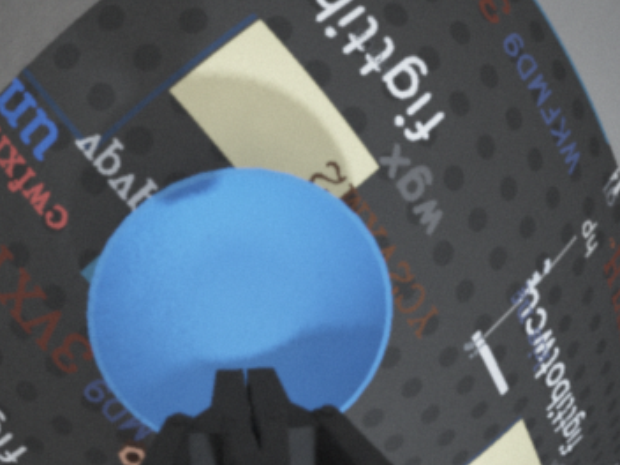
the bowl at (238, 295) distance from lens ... 21.6 centimeters
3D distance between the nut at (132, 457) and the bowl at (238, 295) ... 13.2 centimeters
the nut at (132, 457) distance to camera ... 22.0 centimeters
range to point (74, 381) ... 20.6 centimeters
